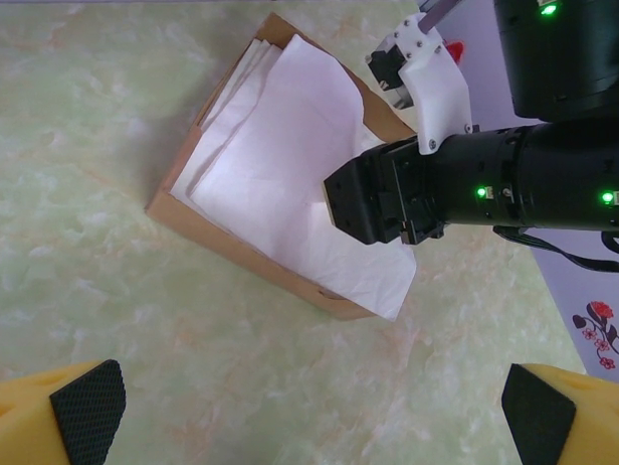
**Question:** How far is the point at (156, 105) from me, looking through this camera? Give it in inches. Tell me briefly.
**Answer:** About 13.3 inches from the camera.

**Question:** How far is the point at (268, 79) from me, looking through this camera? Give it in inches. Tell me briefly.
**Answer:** About 14.2 inches from the camera.

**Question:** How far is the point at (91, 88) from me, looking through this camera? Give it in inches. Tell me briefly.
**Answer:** About 12.3 inches from the camera.

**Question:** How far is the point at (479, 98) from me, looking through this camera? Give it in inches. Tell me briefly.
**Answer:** About 25.2 inches from the camera.

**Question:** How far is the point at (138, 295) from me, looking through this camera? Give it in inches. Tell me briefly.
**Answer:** About 11.6 inches from the camera.

